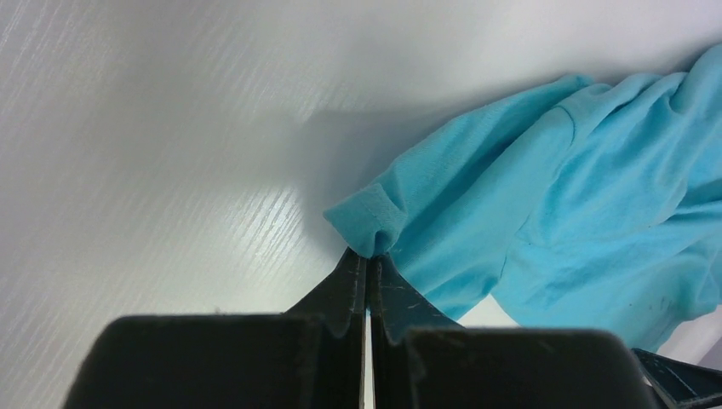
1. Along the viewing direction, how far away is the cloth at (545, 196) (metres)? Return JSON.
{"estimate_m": 0.22}
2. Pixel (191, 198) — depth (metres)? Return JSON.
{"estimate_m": 0.15}
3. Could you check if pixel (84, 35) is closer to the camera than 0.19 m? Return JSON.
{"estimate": true}
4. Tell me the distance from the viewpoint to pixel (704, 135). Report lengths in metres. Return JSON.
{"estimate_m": 0.24}
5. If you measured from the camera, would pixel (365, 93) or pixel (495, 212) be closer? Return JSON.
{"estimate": "pixel (365, 93)"}
